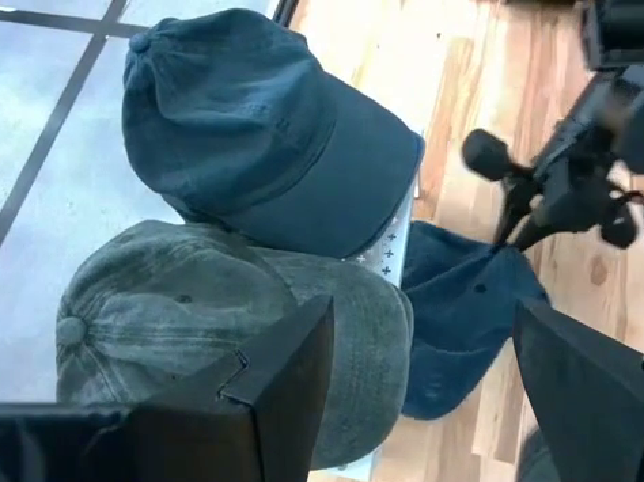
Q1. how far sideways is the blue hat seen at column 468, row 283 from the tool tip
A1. Right 77 mm

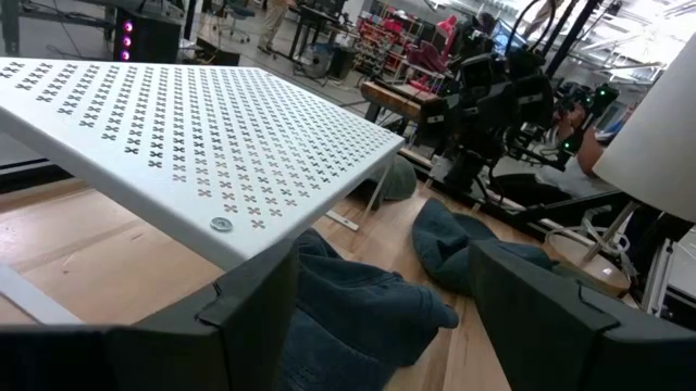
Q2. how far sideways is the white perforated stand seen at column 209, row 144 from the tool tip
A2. Left 93 mm

